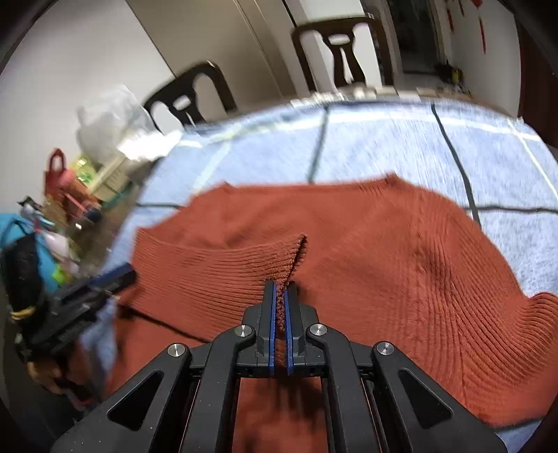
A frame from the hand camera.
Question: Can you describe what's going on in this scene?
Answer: A rust-coloured garment is spread over a pale blue surface with dark lines, and a black gripper reaches in from the bottom with its tips at a fold of the fabric. Dark wooden chairs stand behind the surface. A jumble of small items sits off to the left.

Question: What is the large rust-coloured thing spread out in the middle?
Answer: A piece of clothing, like a sweater

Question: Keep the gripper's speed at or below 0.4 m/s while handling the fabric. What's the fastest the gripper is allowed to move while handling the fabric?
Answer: 0.4 m/s

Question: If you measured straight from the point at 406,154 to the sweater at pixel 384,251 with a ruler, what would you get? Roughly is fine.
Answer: 123mm

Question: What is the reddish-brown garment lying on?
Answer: A pale blue surface with dark lines

